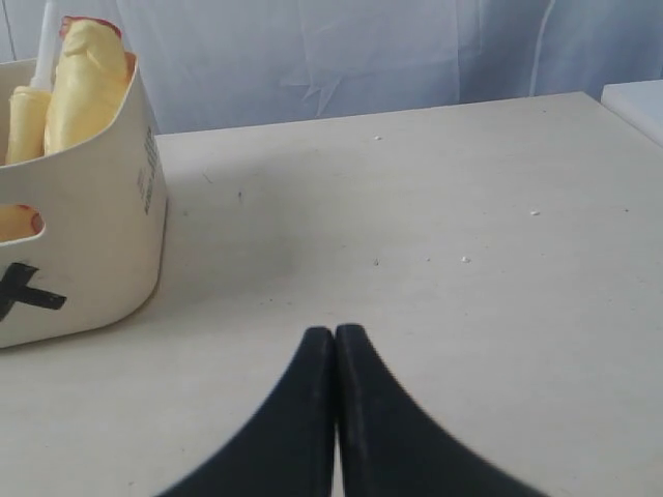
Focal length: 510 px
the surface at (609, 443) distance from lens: 278 millimetres
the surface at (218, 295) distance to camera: 402 millimetres
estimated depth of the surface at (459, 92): 790 millimetres
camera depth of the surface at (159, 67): 756 millimetres
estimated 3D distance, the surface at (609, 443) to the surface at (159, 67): 717 millimetres
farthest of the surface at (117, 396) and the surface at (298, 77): the surface at (298, 77)
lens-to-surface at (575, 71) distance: 788 millimetres
